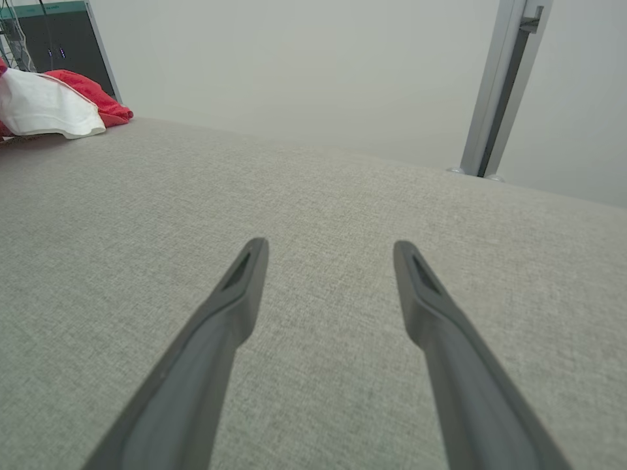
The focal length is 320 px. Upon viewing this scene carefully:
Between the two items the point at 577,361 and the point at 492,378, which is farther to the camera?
the point at 577,361

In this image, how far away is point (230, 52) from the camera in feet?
2.253

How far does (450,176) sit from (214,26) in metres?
0.633

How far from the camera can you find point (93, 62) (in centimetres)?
163.4

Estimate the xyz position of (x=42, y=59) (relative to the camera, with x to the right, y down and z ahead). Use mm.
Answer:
(-1289, -836, 1523)

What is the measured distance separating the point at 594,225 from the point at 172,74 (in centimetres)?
89.9

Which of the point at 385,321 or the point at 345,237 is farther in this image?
the point at 345,237

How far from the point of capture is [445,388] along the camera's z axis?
6.6 cm

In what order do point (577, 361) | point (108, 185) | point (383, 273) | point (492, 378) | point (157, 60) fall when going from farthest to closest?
point (157, 60), point (108, 185), point (383, 273), point (577, 361), point (492, 378)

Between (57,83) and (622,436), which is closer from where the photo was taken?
(622,436)

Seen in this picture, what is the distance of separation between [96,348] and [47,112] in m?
0.350

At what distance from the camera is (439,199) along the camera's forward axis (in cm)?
25.7

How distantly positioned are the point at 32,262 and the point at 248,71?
610 mm

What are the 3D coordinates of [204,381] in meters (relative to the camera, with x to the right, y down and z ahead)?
(-0.021, 0.029, 0.064)

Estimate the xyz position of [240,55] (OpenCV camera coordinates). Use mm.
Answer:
(-156, -382, 679)

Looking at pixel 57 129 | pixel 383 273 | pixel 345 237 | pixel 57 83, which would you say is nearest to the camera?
pixel 383 273

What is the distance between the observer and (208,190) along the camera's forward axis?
27.1cm

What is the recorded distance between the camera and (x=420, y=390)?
129mm

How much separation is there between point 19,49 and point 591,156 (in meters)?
2.194

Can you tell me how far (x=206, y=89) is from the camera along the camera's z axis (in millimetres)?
774

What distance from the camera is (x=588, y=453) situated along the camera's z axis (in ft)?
0.349

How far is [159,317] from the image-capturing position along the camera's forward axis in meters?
0.166

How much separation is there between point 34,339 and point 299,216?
0.161m
